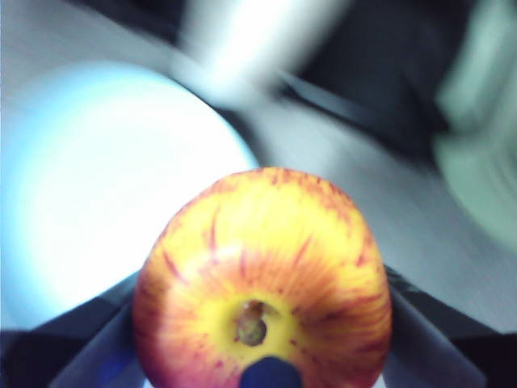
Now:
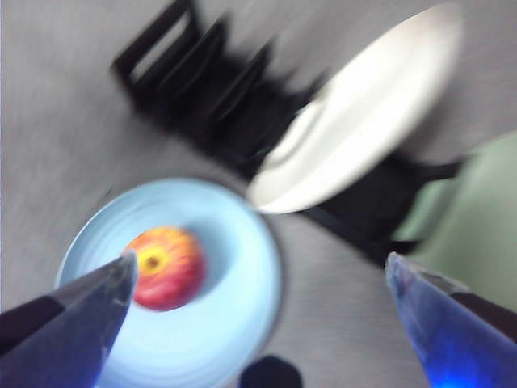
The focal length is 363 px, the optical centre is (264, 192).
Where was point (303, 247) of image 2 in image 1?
[293, 156]
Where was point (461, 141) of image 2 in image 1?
out of view
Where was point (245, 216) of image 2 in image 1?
[200, 120]
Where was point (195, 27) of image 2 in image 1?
out of view
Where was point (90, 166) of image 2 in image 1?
out of view
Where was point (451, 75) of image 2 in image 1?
out of view
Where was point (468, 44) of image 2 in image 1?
out of view
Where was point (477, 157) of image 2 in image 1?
out of view
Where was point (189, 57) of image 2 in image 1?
out of view
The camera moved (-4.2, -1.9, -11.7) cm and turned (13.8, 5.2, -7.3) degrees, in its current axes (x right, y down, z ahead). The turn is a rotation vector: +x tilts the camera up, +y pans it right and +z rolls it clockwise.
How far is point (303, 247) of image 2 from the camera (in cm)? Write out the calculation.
Match in image 1: (293, 156)
Lens distortion: small
Without the rotation = (293, 156) rotated by (-13.8, -5.2, 7.3) degrees = (259, 246)
Shift in x = 259 - 303 = -44 px
Pixels from centre = 259 - 264 = -5 px
Depth = (focal length * move right - pixels from centre * move ahead) / shift = (363 * (-4.2) - (-5) * (-11.7)) / (-44) = (-1524.6 - 58.5) / (-44) = -1583.1 / (-44) = 36.0 cm
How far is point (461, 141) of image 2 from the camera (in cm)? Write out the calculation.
Match in image 1: out of view, so can't triangulate
Depth by eye: about 40.3 cm
